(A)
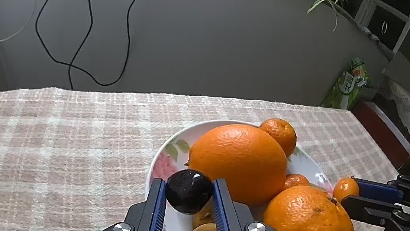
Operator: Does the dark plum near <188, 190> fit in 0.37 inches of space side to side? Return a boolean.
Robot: False
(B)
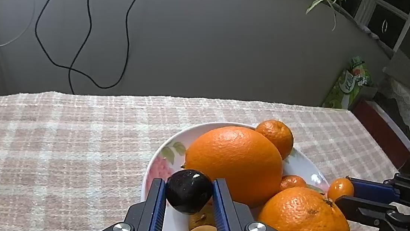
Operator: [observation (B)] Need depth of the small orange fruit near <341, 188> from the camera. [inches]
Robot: I'd estimate 6 inches.
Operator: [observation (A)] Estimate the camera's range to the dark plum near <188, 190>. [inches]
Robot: I'd say 4 inches.
